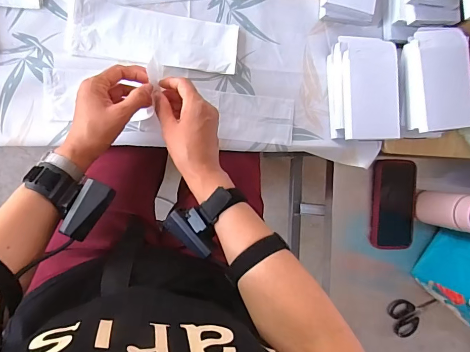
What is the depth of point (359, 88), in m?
0.56
